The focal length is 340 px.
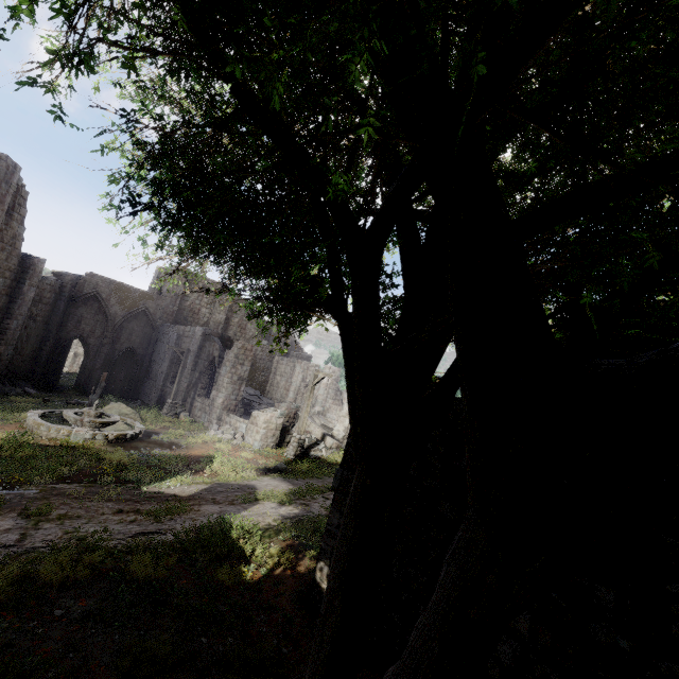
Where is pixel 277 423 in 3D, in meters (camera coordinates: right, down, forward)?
(-3.40, 4.62, 18.61)

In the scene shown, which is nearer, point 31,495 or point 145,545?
point 145,545

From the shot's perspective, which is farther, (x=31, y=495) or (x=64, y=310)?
(x=64, y=310)

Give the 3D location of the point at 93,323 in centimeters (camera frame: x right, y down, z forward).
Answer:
(-2067, -138, 2858)

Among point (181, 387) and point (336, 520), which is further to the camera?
point (181, 387)

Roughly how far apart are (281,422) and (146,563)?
12.1 meters

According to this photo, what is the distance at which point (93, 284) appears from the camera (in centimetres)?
2809

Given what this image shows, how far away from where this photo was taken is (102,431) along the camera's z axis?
1412 centimetres

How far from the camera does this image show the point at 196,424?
65.3 ft

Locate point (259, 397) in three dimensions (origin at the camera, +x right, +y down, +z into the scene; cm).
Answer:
(-798, 576, 3381)

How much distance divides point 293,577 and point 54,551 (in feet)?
15.2

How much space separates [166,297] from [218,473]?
25083 mm

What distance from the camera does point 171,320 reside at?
109 feet

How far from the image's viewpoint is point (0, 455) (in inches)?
399

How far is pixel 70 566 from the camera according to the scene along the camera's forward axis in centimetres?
603

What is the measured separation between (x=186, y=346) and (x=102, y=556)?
22736 mm

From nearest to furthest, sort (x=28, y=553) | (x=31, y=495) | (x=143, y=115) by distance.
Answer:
(x=143, y=115) < (x=28, y=553) < (x=31, y=495)

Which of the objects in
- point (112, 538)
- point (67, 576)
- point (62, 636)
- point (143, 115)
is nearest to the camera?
point (143, 115)

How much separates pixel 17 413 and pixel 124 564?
13007mm

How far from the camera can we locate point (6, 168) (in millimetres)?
17578

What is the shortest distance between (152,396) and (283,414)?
16.1m

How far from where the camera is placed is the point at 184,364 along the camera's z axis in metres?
22.8

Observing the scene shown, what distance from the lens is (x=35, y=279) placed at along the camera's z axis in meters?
22.4
